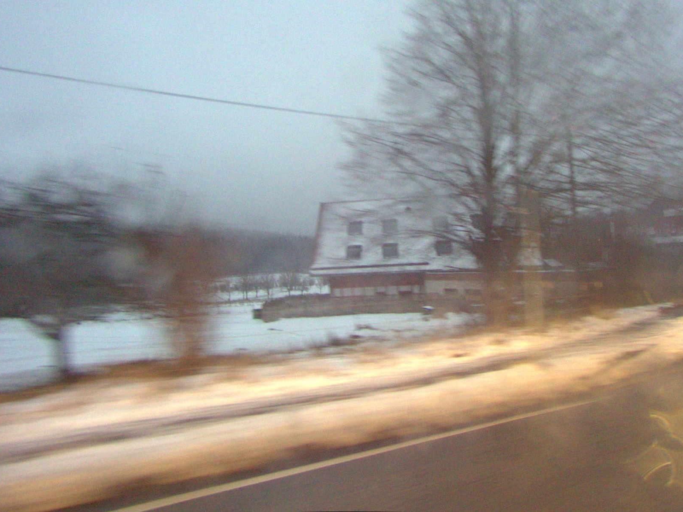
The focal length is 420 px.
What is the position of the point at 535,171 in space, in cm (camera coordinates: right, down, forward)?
(583, -242, 1246)

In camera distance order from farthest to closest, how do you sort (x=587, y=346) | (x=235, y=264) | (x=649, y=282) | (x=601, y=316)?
(x=649, y=282), (x=601, y=316), (x=587, y=346), (x=235, y=264)

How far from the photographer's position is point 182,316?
6.57 metres

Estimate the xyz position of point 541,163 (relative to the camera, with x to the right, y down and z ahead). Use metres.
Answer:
(6.11, -2.72, 12.67)

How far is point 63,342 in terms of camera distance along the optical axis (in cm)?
1165

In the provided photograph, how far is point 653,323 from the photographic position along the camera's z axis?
1132 cm

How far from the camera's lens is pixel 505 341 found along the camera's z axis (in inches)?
332

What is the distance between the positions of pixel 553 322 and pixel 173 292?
8.45 meters

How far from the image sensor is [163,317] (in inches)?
259

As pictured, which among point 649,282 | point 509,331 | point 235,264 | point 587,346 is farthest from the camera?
point 649,282

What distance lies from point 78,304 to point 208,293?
6.99 meters

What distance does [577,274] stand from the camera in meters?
16.1

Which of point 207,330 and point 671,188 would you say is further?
point 671,188

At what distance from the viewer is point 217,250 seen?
675cm

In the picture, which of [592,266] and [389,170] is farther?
[592,266]

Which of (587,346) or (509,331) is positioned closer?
(587,346)

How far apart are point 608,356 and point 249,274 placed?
6.31m

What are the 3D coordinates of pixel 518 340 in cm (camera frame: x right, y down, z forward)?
(366, 168, 859)

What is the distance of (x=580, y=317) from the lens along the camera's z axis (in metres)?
11.2

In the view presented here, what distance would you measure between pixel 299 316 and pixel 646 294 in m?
23.2

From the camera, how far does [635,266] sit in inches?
707

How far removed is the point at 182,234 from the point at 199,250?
425 mm

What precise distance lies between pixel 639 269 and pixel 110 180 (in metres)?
20.4
